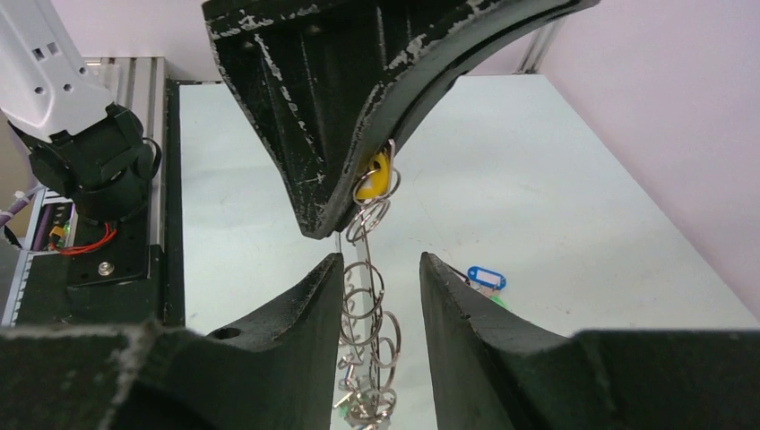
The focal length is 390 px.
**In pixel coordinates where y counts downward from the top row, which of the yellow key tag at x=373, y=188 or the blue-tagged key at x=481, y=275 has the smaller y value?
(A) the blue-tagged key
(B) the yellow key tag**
(B)

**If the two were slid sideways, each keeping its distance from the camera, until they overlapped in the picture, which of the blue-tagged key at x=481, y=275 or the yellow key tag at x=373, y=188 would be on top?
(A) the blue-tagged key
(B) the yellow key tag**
(B)

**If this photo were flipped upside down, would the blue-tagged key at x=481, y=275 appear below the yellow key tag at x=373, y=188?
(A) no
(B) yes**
(A)

